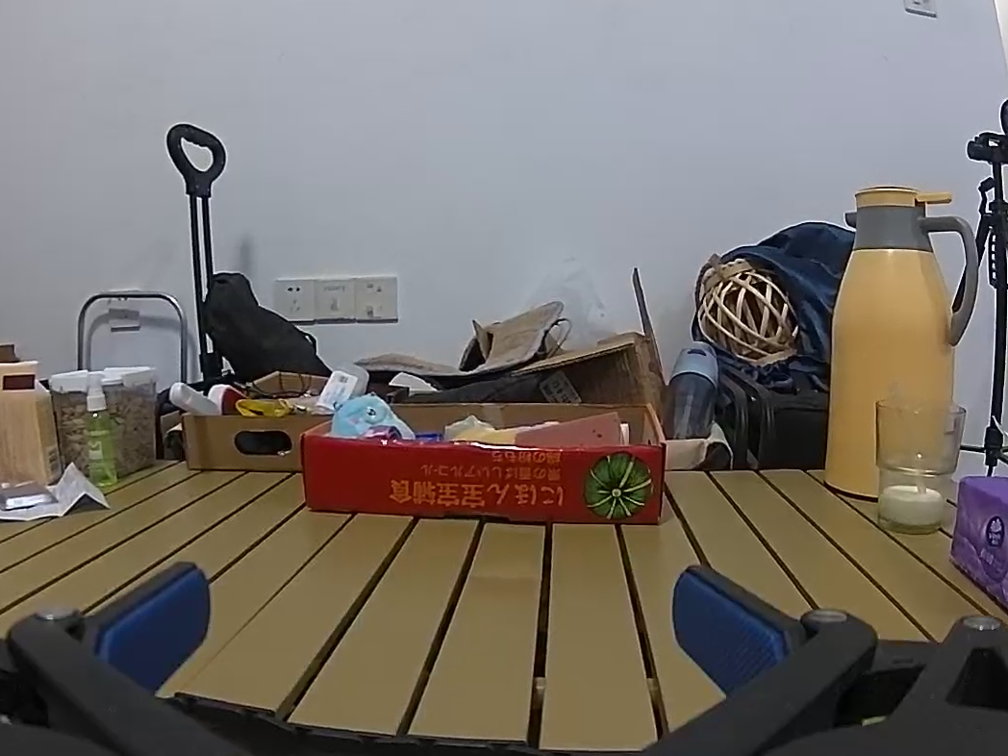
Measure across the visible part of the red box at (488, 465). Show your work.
Real span ~ 32.1 cm
Edges: (302, 465), (663, 465)
Span in pixels = 663 - 302 = 361 px
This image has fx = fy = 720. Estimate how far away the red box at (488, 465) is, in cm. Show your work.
Depth = focal length * real span / span in pixels = 720 * 32.1 / 361 = 64.0 cm
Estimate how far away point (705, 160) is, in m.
1.258
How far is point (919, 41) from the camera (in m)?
1.136
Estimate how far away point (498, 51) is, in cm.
129.1
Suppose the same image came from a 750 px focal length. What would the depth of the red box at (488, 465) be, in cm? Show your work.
Depth = focal length * real span / span in pixels = 750 * 32.1 / 361 = 66.7 cm
